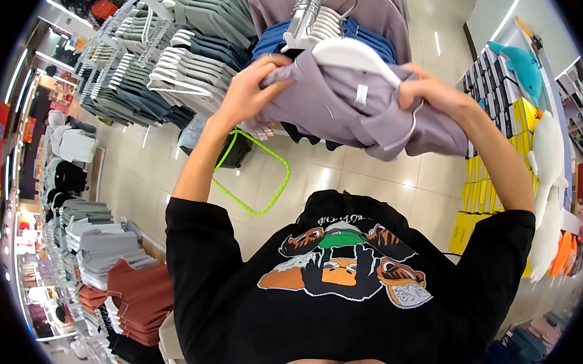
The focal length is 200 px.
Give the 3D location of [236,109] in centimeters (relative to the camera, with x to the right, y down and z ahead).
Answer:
(-9.1, -11.9, 30.7)

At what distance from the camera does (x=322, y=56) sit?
0.686 ft

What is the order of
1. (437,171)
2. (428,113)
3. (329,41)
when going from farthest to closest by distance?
(437,171) > (428,113) > (329,41)

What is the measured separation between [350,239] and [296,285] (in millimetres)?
137

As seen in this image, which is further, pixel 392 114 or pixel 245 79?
pixel 245 79

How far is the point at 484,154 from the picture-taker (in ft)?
0.62

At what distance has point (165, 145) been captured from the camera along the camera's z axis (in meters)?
1.94

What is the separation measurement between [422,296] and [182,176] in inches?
16.65

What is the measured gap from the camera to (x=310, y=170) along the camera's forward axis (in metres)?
1.53

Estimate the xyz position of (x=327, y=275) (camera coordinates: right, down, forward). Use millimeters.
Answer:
(47, 126, 245)

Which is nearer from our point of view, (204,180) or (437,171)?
(204,180)

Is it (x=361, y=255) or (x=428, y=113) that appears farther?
(x=361, y=255)

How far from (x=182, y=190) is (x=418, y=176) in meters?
1.53

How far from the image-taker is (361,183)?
140.2 centimetres

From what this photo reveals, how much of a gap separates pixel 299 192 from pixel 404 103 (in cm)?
133.8

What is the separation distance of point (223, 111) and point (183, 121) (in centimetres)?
104.5

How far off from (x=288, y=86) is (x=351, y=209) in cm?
32.0

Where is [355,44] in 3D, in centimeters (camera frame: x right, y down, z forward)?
(7.1, -15.4, 17.7)

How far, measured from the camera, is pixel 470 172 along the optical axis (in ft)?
3.68

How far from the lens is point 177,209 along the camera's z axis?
1.067 feet

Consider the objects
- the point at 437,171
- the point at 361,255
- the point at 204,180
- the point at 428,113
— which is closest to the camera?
the point at 428,113

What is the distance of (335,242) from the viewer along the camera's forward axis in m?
0.34

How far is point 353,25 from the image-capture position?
40.1cm
